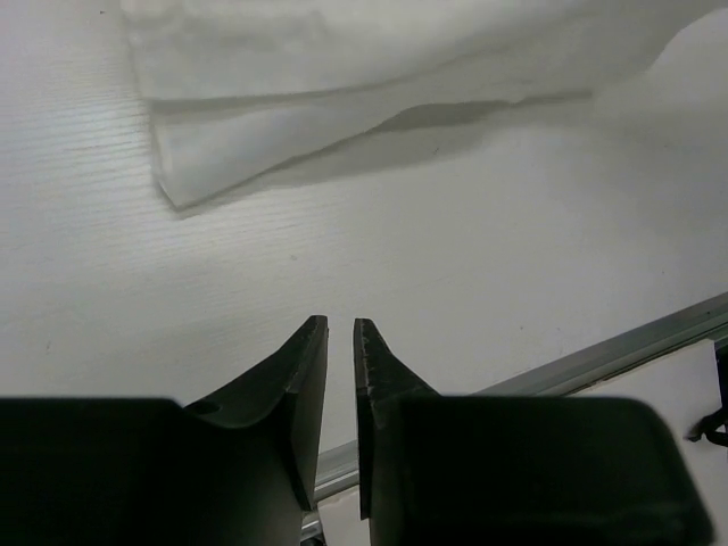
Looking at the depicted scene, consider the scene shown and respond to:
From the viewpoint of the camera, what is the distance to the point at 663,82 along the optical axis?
39.9 centimetres

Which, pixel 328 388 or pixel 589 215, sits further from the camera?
pixel 589 215

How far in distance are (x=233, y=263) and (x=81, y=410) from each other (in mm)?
246

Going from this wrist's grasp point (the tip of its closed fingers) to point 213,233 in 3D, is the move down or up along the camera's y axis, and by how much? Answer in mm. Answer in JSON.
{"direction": "up", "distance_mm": 43}

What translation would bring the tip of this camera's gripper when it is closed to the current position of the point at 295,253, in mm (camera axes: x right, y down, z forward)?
(-33, -32, 138)

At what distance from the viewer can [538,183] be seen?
35.4 centimetres

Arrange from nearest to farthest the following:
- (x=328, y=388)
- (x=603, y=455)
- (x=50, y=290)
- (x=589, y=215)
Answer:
(x=603, y=455)
(x=50, y=290)
(x=328, y=388)
(x=589, y=215)

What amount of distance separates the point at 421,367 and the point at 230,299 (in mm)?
143

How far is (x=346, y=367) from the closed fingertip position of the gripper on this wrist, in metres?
0.16

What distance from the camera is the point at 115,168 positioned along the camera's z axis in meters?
0.25

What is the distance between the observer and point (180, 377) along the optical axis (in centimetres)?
26.4

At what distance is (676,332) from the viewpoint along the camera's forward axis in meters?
0.42

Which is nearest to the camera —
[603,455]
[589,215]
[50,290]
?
[603,455]

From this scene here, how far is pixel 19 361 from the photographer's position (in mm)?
235

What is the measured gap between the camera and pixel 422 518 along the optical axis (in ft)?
0.10

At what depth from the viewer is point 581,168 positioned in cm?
36.9

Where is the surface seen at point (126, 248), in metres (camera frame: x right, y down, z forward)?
(-0.130, -0.016, 0.252)

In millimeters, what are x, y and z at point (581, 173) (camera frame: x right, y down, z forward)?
(189, -87, 369)

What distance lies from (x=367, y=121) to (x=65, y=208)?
0.612ft

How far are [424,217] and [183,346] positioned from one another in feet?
0.59

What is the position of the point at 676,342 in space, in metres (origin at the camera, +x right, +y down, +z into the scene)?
(0.304, 0.062, 0.418)

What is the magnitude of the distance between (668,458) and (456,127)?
321 mm

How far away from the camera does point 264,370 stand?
0.320 ft

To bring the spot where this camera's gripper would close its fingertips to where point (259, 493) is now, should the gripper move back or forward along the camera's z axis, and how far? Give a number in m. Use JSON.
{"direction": "back", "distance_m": 0.088}

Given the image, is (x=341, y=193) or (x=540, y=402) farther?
(x=341, y=193)

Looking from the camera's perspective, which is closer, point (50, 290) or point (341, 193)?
point (50, 290)

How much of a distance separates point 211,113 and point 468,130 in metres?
0.18
